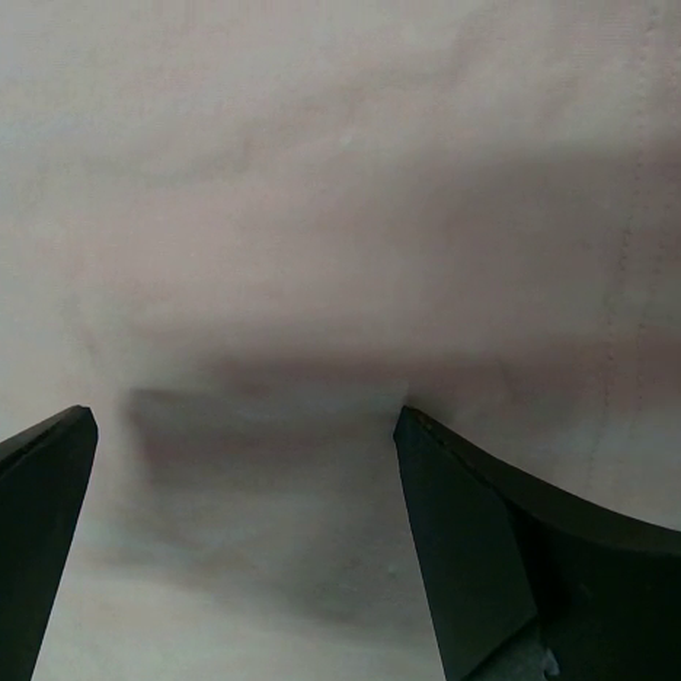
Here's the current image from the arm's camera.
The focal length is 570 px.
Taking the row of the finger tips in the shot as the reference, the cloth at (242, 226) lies above it.
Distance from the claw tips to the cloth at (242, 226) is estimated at 5 centimetres.
